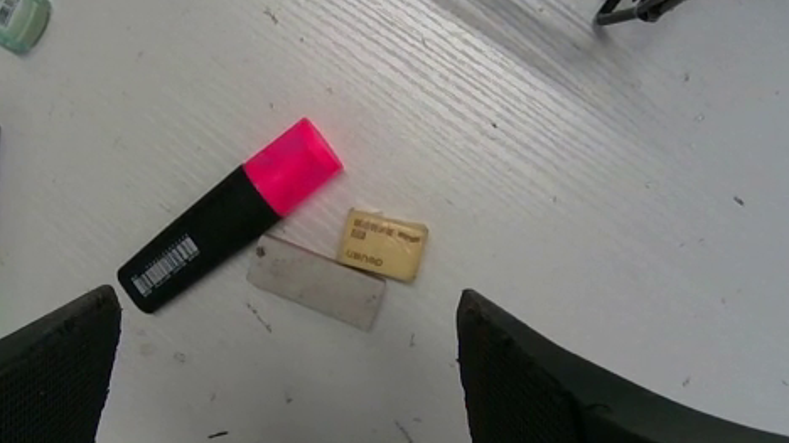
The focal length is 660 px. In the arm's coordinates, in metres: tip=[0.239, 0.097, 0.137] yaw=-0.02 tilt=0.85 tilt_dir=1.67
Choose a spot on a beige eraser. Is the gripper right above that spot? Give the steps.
Beige eraser: at (378, 245)
Going straight down, the gripper lands at: (338, 256)
Error right in the image ≈ 0.016 m
Error up in the image ≈ 0.005 m
Image right, in the arm's axes = (cos(yaw), sin(yaw)) = (cos(-0.02), sin(-0.02)) = (1.000, -0.020)
Image up, in the arm's axes = (-sin(yaw), cos(yaw)) = (0.020, 1.000)
Move = error right × image right + error up × image up = 0.016 × (1.000, -0.020) + 0.005 × (0.020, 1.000) = (0.016, 0.005) m
Target = tip + move = (0.239, 0.097) + (0.016, 0.005) = (0.255, 0.102) m
Length of the move = √(0.016² + 0.005²) = 0.017 m
Lined up (within 0.02 m)? 0.017 < 0.02, so yes
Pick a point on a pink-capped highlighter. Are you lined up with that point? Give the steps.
Pink-capped highlighter: at (297, 164)
Going straight down, the gripper lands at: (338, 256)
Error right in the image ≈ -0.016 m
Error up in the image ≈ 0.037 m
Image right, in the arm's axes = (cos(yaw), sin(yaw)) = (cos(-0.02), sin(-0.02)) = (1.000, -0.020)
Image up, in the arm's axes = (-sin(yaw), cos(yaw)) = (0.020, 1.000)
Move = error right × image right + error up × image up = -0.016 × (1.000, -0.020) + 0.037 × (0.020, 1.000) = (-0.015, 0.037) m
Target = tip + move = (0.239, 0.097) + (-0.015, 0.037) = (0.224, 0.134) m
Length of the move = √((-0.015)² + 0.037²) = 0.040 m
Lined up (within 0.02 m)? 0.040 ≥ 0.02, so no
